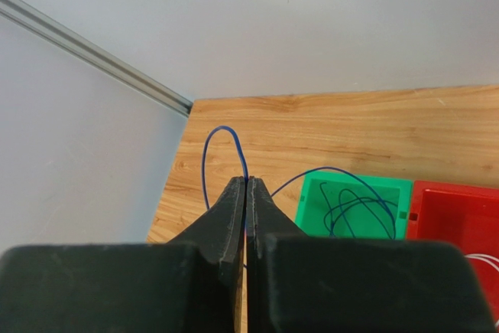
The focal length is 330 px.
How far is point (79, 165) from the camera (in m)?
0.634
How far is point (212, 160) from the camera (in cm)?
63.3
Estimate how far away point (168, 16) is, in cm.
43.9
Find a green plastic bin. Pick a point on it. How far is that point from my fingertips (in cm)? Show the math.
Where the fingertips would meet: pixel (243, 186), depth: about 14.9 cm
Green plastic bin: pixel (372, 226), depth: about 39.3 cm
Ahead = object depth - fingertip depth = 39.3 - 14.9 = 24.4 cm
Right of the fingertips: about 15.4 cm
Down from the fingertips: about 7.7 cm
Distance = sqrt(ahead^2 + right^2 + down^2) = sqrt(24.4^2 + 15.4^2 + 7.7^2) = 29.9 cm
